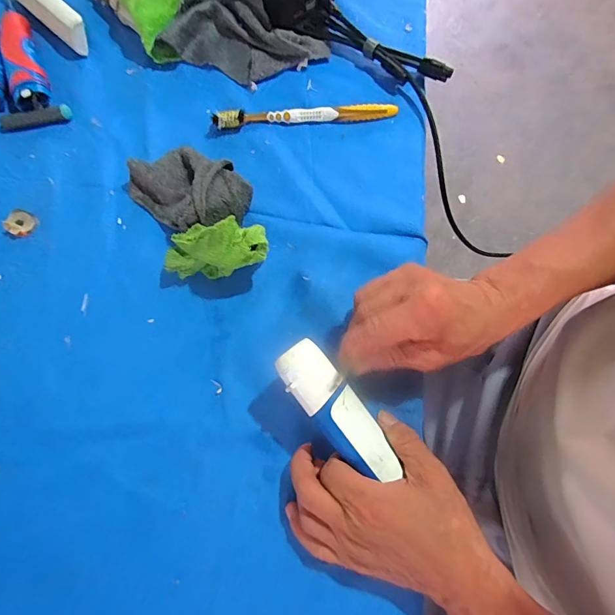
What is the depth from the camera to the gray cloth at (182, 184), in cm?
37.2
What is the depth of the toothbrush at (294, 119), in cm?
40.2
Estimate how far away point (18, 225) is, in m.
0.373
